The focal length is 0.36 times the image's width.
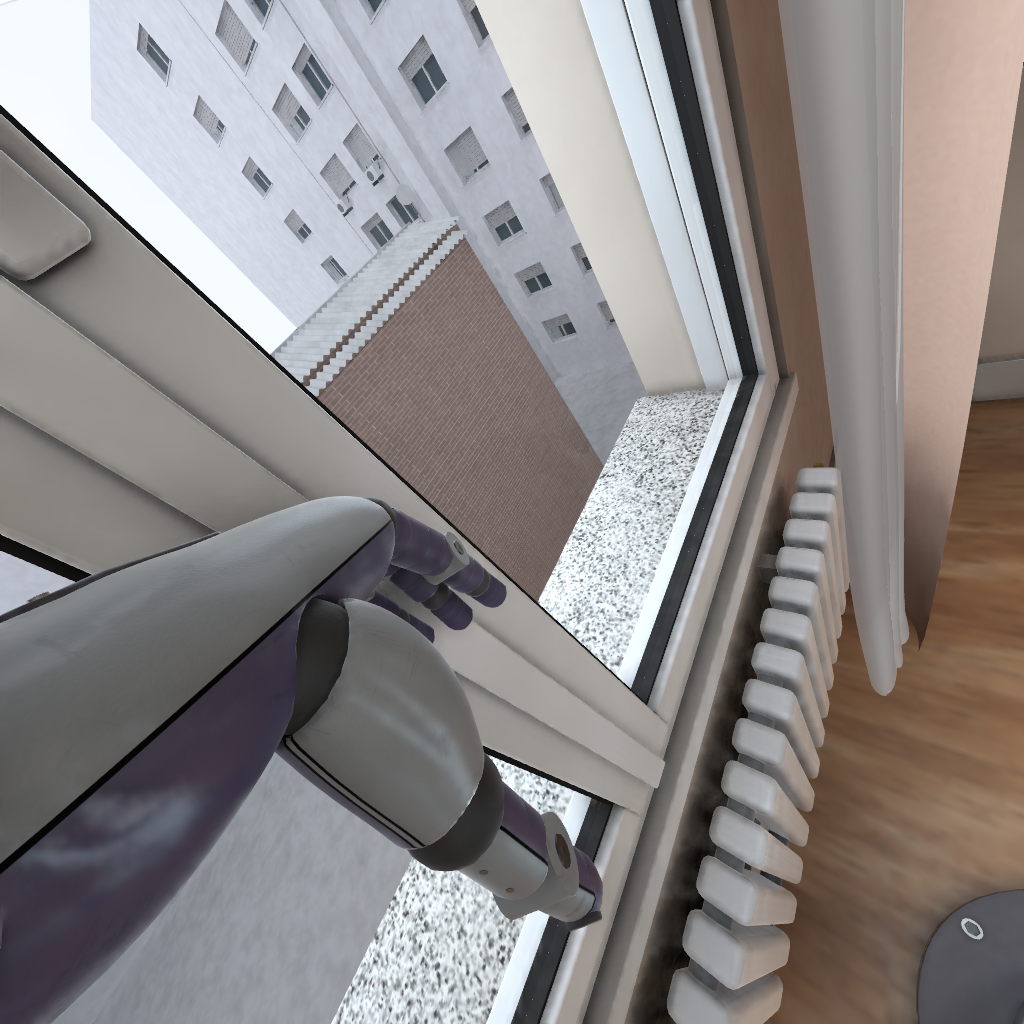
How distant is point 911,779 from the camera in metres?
0.886

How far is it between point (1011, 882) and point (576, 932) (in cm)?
93.7

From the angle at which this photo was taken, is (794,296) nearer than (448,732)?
No

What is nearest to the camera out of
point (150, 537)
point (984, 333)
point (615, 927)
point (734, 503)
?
point (150, 537)

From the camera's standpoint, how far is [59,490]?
0.142m

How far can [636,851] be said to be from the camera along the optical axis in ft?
1.667

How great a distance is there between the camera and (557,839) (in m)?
0.111

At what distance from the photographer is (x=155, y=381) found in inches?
6.19

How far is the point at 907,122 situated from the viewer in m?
0.394

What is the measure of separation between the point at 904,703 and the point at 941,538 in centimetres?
51.8

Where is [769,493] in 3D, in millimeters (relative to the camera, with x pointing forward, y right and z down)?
(747, 469, -34)

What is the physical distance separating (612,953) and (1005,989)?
30.26 inches

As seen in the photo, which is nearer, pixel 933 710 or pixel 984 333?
pixel 933 710

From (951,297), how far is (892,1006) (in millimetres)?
1180

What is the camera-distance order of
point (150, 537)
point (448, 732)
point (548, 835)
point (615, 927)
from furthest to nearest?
point (615, 927) > point (150, 537) > point (548, 835) > point (448, 732)

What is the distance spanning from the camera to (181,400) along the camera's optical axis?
16.3 cm

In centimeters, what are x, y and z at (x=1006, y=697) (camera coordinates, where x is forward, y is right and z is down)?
(88.3, 106.4, 39.9)

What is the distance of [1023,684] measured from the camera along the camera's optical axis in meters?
0.881

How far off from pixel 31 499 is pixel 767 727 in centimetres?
74.6

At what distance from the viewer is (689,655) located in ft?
1.866

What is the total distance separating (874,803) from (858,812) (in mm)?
39

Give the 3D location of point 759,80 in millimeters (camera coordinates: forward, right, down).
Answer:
(589, 355, -619)

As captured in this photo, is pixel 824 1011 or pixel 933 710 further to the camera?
pixel 933 710
